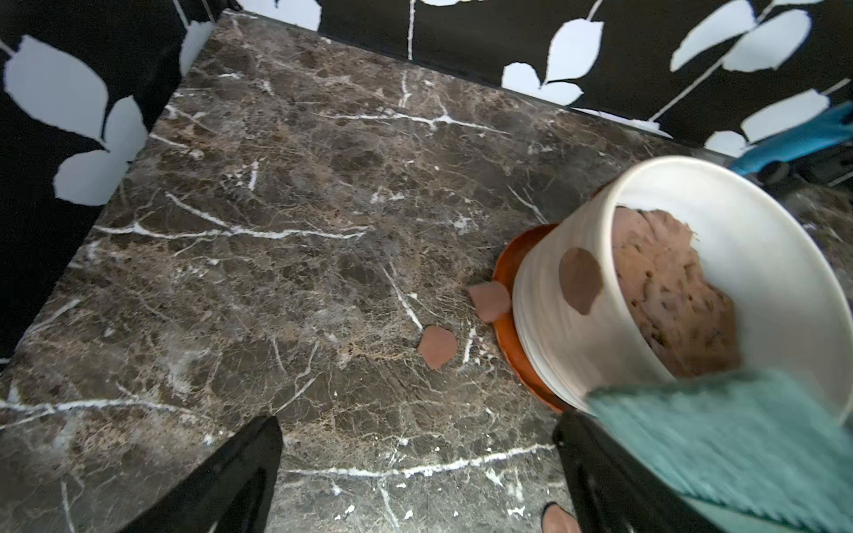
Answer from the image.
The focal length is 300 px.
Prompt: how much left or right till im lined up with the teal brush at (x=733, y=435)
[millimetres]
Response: right 130

